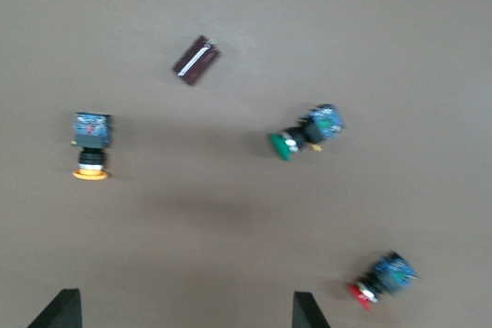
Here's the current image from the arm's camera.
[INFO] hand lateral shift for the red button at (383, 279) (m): right 0.23
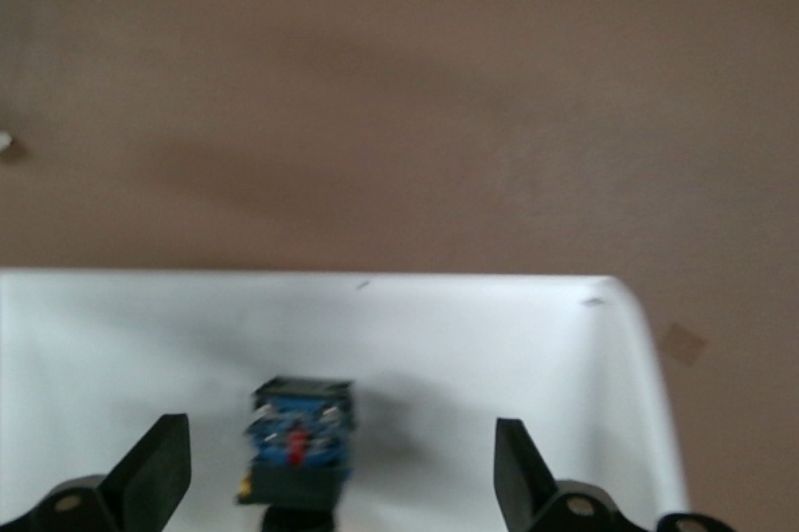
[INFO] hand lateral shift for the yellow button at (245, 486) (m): left 0.04
